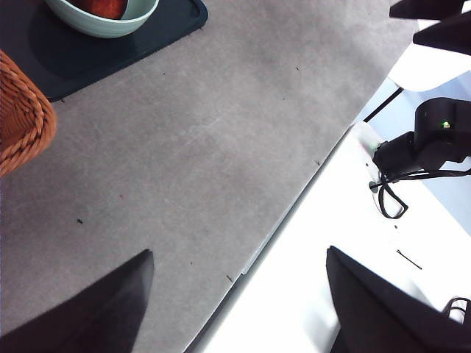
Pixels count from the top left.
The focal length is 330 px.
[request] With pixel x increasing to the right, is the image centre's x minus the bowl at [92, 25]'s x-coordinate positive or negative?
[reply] positive
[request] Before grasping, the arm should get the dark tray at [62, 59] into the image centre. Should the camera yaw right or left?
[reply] left
